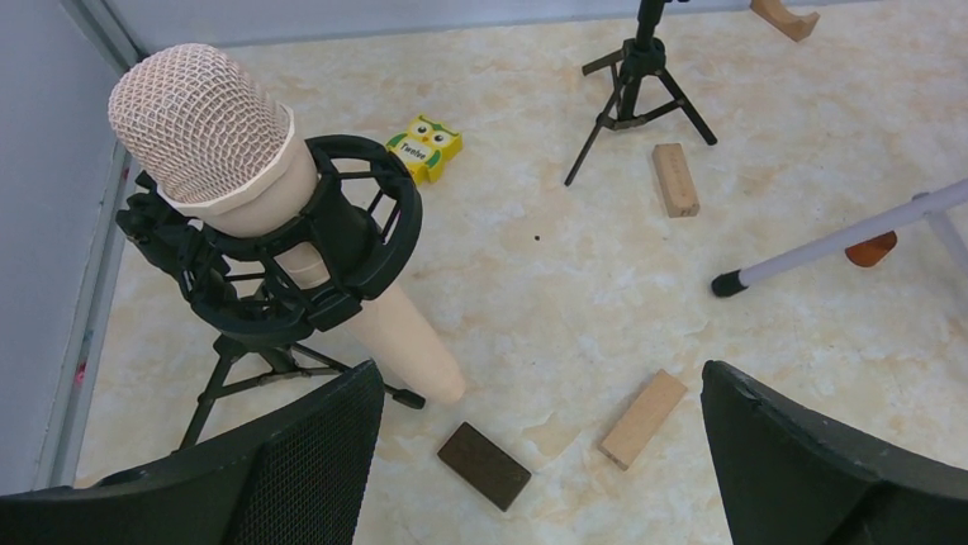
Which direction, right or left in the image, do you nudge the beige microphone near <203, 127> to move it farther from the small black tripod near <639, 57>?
Left
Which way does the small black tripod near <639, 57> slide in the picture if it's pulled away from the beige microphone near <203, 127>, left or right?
Right
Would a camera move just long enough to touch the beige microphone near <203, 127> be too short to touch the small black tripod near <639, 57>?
Yes
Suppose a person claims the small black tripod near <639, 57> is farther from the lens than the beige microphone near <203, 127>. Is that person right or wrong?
Right
